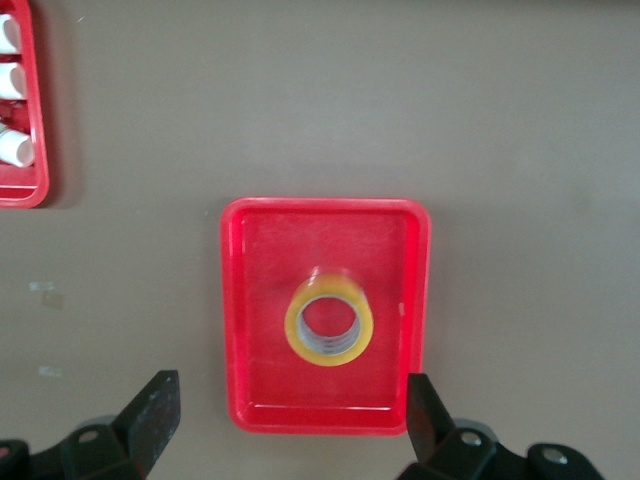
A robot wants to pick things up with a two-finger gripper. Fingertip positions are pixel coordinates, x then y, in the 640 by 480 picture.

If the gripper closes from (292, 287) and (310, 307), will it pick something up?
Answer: Yes

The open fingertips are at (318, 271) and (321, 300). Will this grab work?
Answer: Yes

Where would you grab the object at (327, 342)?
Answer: [[279, 315], [311, 315]]

